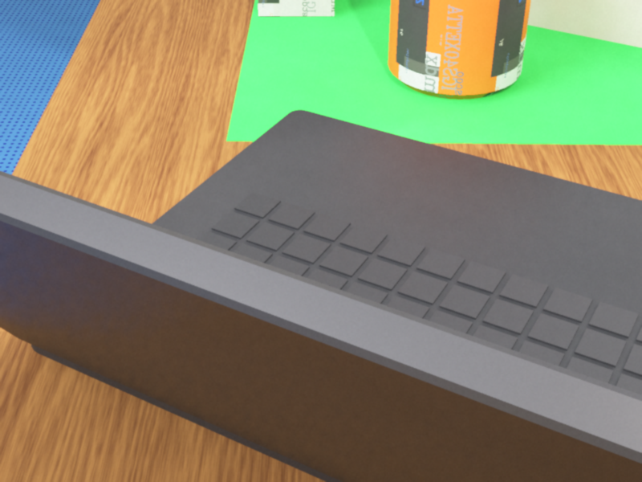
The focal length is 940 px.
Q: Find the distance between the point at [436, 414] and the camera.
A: 0.140 m
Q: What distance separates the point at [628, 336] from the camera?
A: 0.371 m
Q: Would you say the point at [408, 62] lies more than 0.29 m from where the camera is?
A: Yes
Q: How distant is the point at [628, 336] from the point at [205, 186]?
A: 0.211 m
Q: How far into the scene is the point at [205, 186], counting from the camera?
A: 0.462 m
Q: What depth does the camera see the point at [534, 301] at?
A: 0.389 m
